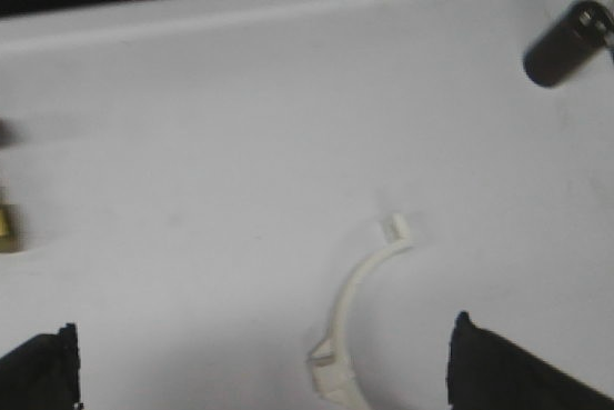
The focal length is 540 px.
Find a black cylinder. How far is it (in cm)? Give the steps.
Location: (563, 49)
Opposite edges: (552, 26), (586, 62)
Size in pixels = √((586 - 552)² + (62 - 26)²) = 50 px
Actual size ≈ 2.9 cm
Depth = focal length · actual size / size in pixels = 540 · 2.9 / 50 = 31.3 cm
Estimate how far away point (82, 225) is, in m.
0.294
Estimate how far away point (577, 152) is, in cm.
34.9
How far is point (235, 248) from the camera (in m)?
0.303
